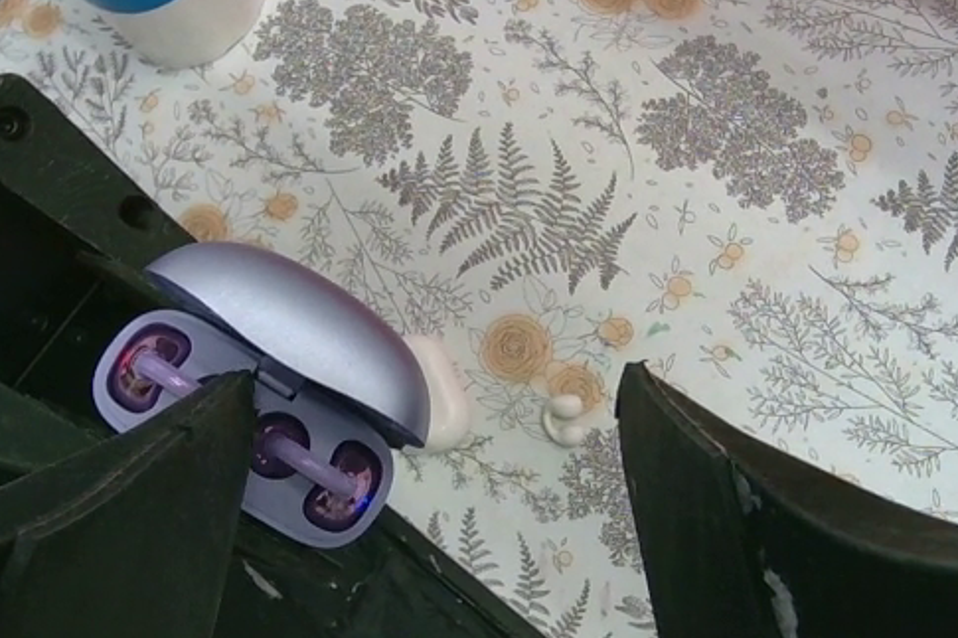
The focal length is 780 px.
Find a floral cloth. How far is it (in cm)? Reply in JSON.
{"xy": [597, 93], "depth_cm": 47.2}
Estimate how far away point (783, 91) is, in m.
0.45
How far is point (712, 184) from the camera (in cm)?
44.7
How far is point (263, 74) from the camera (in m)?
0.52
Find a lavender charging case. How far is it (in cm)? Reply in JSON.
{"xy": [344, 392], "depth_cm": 13.8}
